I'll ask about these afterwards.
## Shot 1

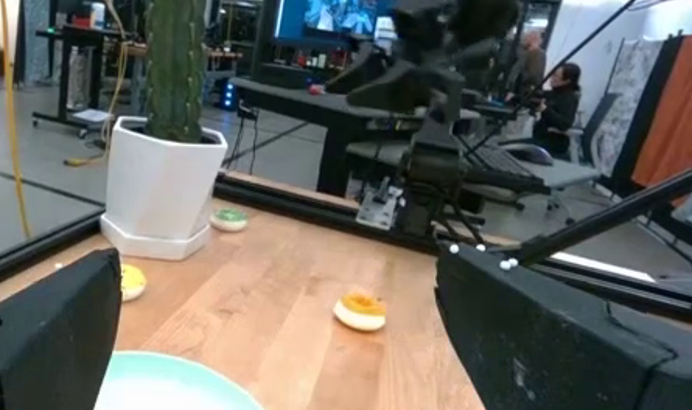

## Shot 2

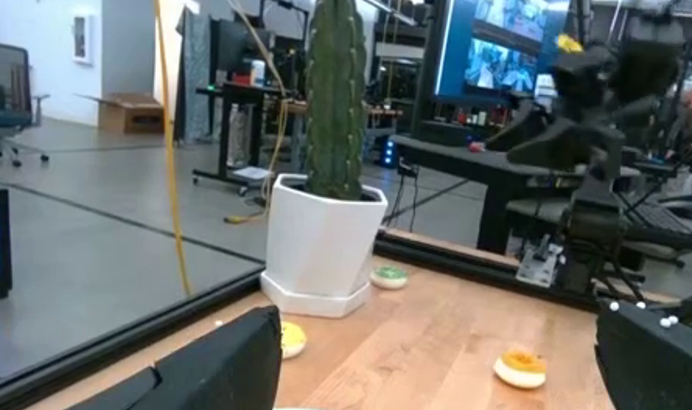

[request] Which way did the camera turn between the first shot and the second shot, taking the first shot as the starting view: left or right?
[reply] Left.
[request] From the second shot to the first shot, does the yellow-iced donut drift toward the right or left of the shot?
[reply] Left.
